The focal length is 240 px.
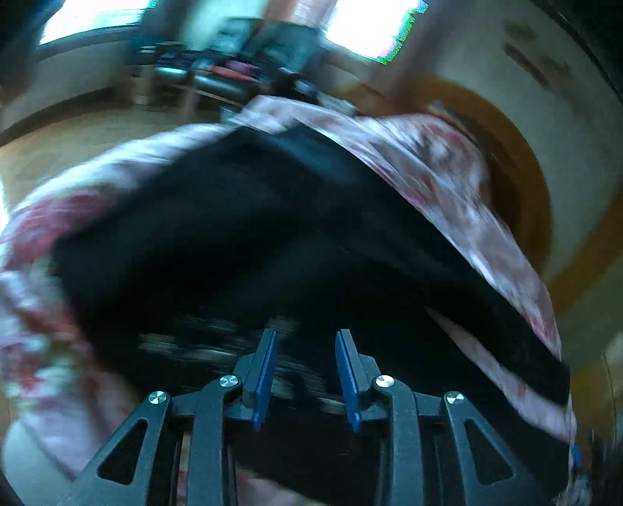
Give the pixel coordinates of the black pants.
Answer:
(241, 241)

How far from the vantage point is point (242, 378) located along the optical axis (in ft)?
0.256

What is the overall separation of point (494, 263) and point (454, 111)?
129.9 centimetres

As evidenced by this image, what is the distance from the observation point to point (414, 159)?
544 millimetres

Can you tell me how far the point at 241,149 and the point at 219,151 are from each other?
2.7 centimetres

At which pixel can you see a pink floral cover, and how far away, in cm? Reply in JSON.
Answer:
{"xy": [447, 186], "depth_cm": 55.9}

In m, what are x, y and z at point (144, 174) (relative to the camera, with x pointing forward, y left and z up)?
(0.157, 0.138, 0.083)

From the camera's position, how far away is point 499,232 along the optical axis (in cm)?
54.4

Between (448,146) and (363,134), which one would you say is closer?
(363,134)

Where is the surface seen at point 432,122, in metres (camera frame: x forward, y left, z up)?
(1.044, -0.736, 0.869)

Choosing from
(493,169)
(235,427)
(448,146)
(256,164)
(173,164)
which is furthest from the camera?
(493,169)

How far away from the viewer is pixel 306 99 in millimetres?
1395

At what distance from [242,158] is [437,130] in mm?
1321

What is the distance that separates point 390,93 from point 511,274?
4.633 ft

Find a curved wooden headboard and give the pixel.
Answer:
[534,186]

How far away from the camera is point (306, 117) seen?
0.505 metres

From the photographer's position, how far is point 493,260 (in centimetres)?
52.5

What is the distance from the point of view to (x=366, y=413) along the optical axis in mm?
66

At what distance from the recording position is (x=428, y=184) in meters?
0.545

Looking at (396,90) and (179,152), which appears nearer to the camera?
(179,152)
